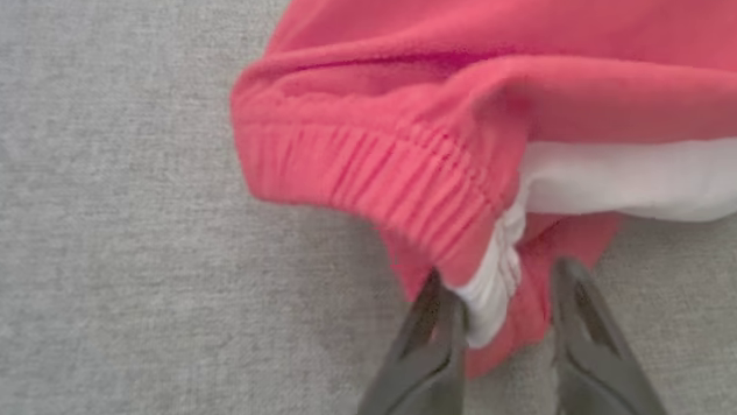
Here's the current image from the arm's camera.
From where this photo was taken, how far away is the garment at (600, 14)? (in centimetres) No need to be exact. 12 centimetres
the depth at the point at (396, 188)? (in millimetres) 95 millimetres
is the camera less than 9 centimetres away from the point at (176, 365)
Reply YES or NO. NO
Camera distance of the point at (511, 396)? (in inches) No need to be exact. 5 inches
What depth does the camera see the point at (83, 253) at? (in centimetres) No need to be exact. 14 centimetres
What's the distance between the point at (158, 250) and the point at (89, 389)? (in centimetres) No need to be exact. 3 centimetres
